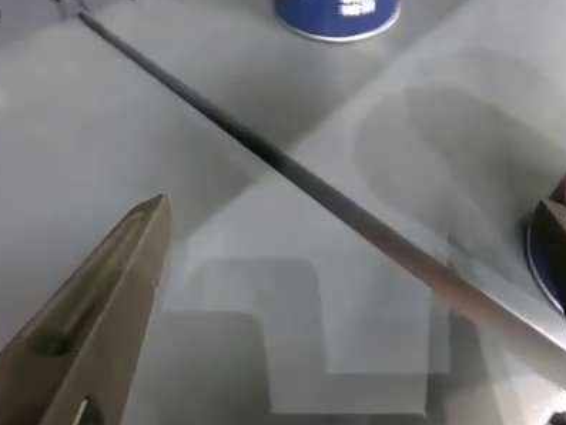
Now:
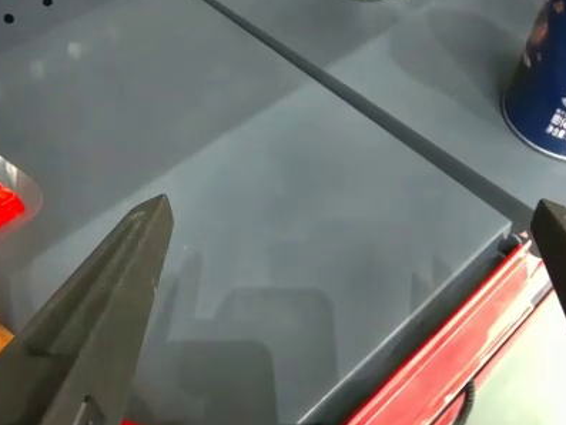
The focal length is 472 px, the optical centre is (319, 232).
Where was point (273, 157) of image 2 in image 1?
[219, 301]
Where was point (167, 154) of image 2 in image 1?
hidden
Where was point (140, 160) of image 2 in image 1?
[27, 317]
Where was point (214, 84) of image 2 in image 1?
[134, 183]
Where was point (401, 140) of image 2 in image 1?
[395, 261]
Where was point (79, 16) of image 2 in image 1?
out of view
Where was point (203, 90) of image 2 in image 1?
[118, 193]
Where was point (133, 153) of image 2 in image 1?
[17, 305]
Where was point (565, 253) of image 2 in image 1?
on the gripper
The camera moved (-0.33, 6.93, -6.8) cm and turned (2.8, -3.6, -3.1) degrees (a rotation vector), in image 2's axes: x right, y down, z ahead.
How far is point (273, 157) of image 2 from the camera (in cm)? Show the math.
Same point in image 1: (219, 301)
Lens distortion: small
Without the rotation = (219, 301) rotated by (-2.8, 3.6, 3.1) degrees = (245, 319)
Disparity in y = 319 - 157 = 162 px
Pixels from centre = 319 - 232 = 87 px
Depth = (focal length * move down - pixels from centre * move ahead) / disparity = (472 * 6.93 - 87 * (-6.8)) / 162 = (3270.96 - (-591.6)) / 162 = 3862.56 / 162 = 23.8 cm
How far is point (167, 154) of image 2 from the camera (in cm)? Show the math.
Same point in image 1: hidden, so can't triangulate
Depth ~ 23.9 cm
